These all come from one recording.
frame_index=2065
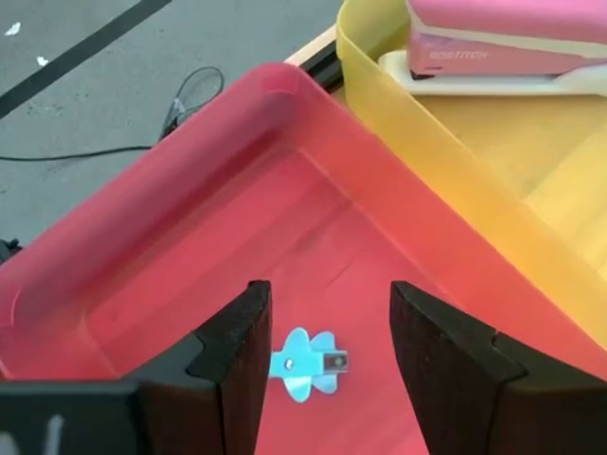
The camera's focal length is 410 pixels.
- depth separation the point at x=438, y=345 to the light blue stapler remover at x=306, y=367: 13.8 centimetres
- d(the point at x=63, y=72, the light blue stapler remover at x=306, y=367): 141.9 centimetres
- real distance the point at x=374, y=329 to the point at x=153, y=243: 13.7 centimetres
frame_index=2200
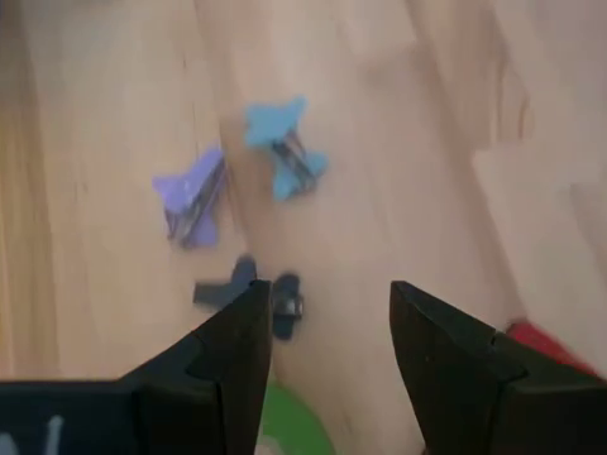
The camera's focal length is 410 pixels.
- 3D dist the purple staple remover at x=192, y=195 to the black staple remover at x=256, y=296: 12.1 centimetres
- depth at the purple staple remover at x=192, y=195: 20.1 centimetres
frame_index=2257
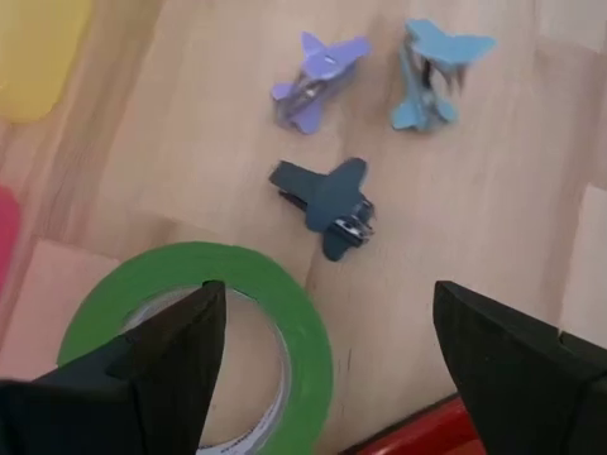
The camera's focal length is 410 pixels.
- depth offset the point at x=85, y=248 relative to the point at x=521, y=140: -3.0 centimetres
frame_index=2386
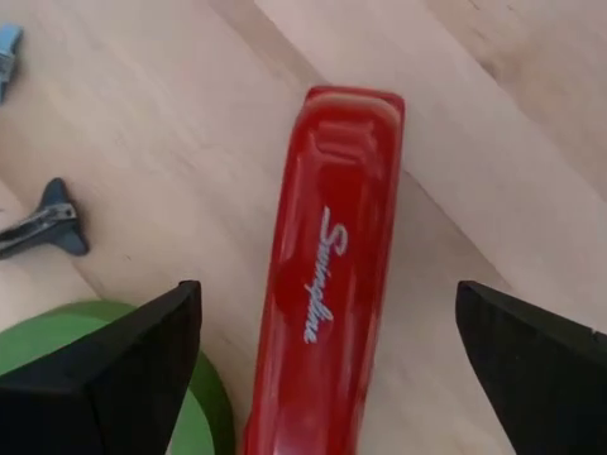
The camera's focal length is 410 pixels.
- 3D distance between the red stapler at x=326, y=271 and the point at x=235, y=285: 7.7 centimetres
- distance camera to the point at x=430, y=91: 15.9 centimetres
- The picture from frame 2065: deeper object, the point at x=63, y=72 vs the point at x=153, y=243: The point at x=63, y=72
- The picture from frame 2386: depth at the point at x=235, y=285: 17.6 centimetres
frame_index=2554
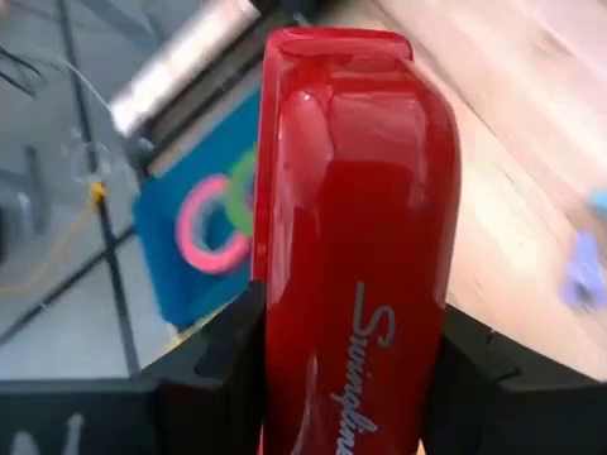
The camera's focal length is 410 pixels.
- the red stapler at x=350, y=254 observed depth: 6.4 centimetres
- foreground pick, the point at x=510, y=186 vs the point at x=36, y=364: The point at x=510, y=186
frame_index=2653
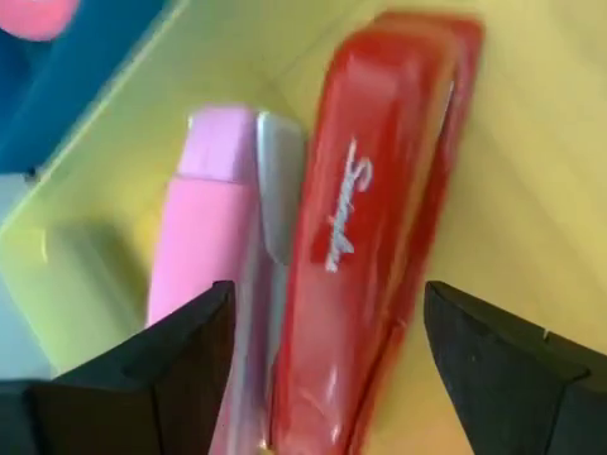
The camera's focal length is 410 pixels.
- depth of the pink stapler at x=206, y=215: 13.7 centimetres
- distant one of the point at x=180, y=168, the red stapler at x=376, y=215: The point at x=180, y=168
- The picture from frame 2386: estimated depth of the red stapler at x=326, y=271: 10.8 centimetres
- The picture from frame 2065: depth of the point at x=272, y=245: 24.2 centimetres
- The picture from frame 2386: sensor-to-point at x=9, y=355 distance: 16.5 centimetres
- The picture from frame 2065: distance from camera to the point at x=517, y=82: 25.4 centimetres
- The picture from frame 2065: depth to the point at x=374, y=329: 22.9 centimetres
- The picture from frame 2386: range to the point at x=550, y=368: 7.3 centimetres
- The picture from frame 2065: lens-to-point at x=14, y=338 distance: 18.3 centimetres
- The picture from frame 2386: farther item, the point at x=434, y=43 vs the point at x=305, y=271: The point at x=434, y=43
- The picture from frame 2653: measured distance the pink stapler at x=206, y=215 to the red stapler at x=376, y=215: 5.9 centimetres
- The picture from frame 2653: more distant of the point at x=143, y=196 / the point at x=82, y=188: The point at x=143, y=196
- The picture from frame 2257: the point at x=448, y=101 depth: 22.7 centimetres
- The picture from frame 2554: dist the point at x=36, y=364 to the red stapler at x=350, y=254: 251.8 centimetres
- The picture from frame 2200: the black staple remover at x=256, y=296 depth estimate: 9.3 centimetres
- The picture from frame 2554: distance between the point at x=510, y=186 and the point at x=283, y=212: 34.9 centimetres
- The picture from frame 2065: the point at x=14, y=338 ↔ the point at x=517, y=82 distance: 30.8 centimetres
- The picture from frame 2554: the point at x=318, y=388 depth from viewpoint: 6.9 centimetres
